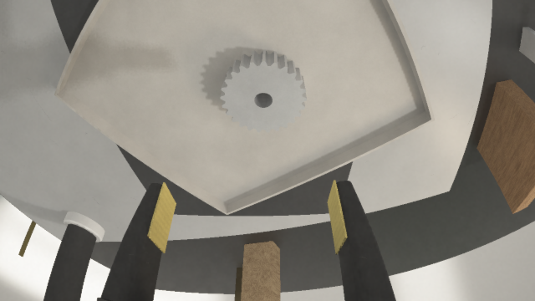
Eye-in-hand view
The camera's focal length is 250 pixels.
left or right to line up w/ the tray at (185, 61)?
Left for the tray at (185, 61).
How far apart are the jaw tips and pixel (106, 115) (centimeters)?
approx 17.7 cm
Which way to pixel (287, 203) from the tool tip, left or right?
For pixel (287, 203), it's right.
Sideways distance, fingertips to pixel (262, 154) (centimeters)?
0.4 cm right to line up with pixel (262, 154).
